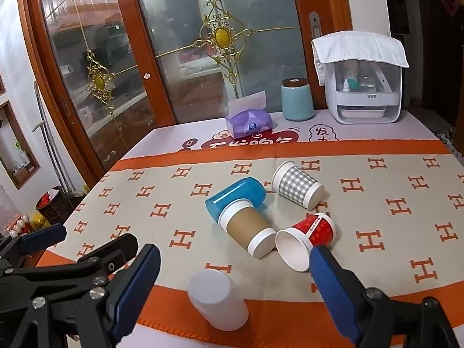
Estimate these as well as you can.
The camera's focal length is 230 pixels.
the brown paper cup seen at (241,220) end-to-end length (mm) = 101
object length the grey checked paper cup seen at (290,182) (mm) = 100
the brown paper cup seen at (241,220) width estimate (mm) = 59
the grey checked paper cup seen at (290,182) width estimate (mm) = 60
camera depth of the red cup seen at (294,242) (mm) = 315
